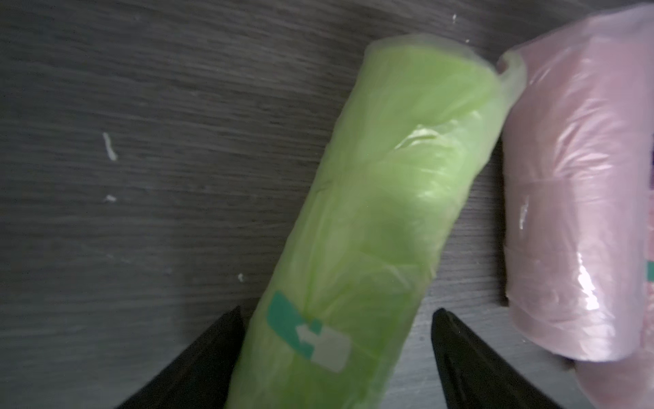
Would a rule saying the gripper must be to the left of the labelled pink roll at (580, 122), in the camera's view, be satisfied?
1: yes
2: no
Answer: 1
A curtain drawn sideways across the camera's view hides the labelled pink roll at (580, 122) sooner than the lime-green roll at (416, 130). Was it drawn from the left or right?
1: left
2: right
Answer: 2
